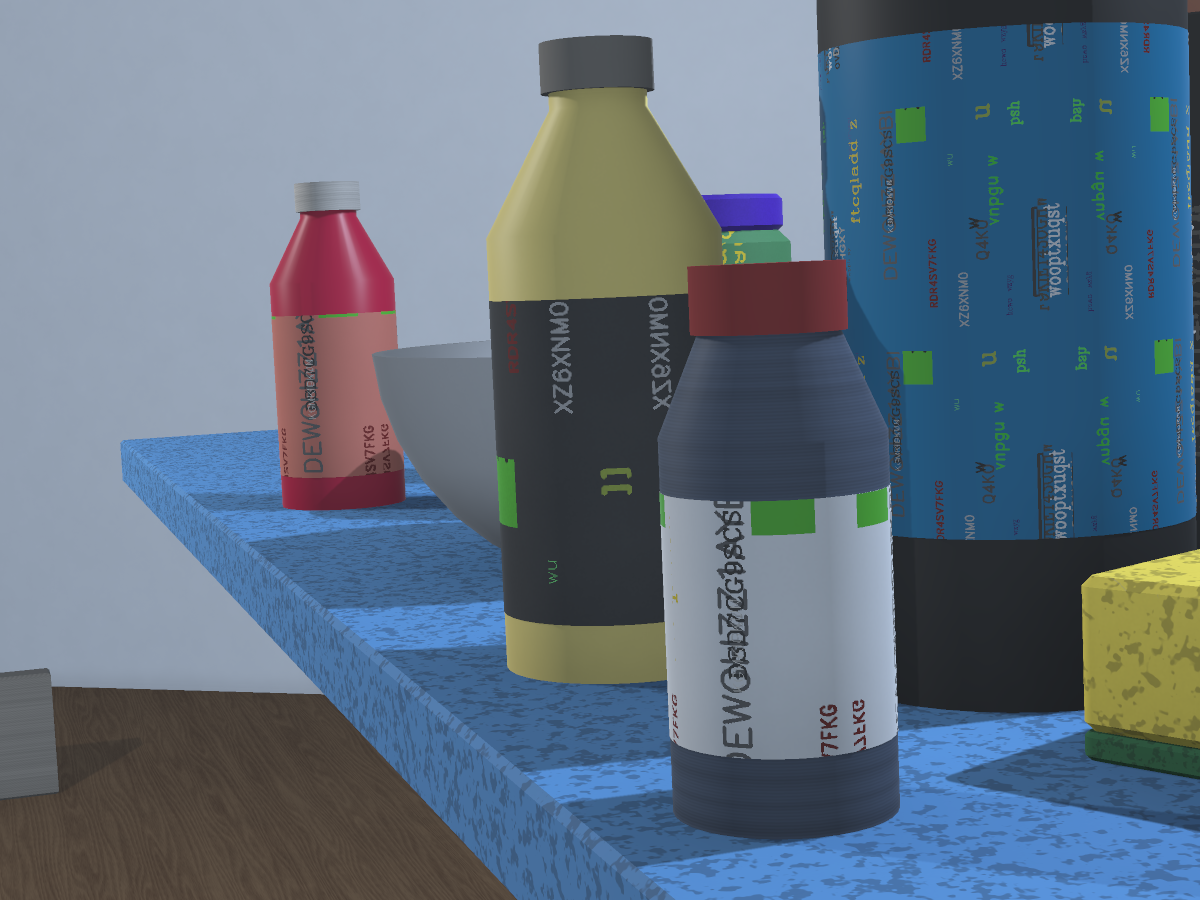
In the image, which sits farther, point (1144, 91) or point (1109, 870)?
point (1144, 91)

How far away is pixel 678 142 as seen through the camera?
3.666m

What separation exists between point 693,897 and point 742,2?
3391mm

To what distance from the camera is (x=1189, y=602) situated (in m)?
0.391

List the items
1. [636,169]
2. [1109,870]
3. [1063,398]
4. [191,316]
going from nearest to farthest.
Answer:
1. [1109,870]
2. [1063,398]
3. [636,169]
4. [191,316]

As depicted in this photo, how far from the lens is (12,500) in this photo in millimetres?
4199

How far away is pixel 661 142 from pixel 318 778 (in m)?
2.936

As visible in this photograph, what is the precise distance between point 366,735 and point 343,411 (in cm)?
34.5

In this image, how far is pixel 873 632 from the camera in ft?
1.215

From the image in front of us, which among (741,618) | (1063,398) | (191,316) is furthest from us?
(191,316)

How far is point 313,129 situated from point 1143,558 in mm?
3561

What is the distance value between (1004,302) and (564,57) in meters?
0.136

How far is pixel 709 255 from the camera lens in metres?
0.514

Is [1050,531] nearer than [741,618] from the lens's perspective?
No

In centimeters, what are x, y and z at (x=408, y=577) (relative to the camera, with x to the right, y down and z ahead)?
(-6.7, 4.5, 70.1)

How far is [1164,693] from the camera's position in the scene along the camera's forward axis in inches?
15.65

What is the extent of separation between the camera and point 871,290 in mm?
467

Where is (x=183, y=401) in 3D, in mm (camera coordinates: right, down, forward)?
(-843, -98, 4046)

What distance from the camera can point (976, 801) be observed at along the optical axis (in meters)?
0.386

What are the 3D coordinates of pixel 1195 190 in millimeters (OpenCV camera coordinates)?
(195, -85, 656)

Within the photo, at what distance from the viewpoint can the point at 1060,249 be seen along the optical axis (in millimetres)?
447

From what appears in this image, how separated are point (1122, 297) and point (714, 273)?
128 mm

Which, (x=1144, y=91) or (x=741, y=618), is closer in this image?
(x=741, y=618)
